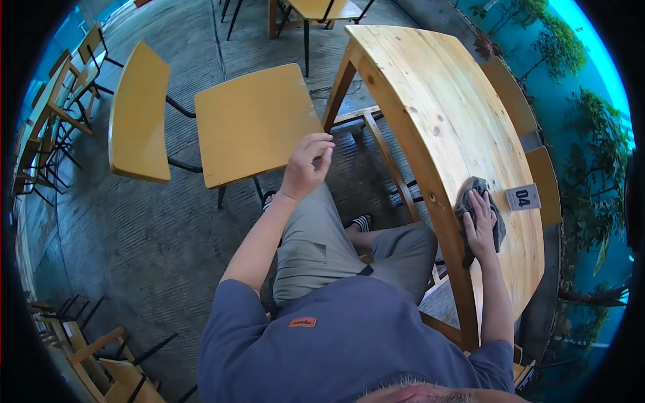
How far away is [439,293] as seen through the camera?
116.4 cm

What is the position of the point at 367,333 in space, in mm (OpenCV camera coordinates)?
(55, 181, 236)

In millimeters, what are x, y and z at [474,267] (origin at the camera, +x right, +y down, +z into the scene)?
(358, 162, 387)

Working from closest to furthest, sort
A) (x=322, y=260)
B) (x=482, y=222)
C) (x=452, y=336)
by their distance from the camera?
(x=482, y=222) → (x=322, y=260) → (x=452, y=336)

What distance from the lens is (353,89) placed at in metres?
1.258

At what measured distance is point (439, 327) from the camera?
2.266 feet

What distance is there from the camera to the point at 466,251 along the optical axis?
396mm

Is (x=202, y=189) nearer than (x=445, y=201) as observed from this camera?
No

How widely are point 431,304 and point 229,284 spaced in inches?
52.12

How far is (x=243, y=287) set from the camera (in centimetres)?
34.1

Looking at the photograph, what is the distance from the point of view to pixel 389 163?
106.9 centimetres

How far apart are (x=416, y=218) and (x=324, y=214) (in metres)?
0.685

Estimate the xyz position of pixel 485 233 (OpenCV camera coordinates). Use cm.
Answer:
(35.6, 7.3, 36.0)

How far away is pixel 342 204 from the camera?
3.632 feet

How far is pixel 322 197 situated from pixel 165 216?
3.190ft

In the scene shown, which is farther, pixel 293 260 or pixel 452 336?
pixel 452 336

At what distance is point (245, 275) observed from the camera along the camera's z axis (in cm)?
36.5

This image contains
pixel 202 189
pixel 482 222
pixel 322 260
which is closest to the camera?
pixel 482 222

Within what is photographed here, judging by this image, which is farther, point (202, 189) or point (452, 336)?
point (202, 189)

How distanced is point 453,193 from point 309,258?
382mm

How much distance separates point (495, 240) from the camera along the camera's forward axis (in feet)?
1.253

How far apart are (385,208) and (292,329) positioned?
0.988 metres

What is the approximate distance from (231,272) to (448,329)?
870 millimetres
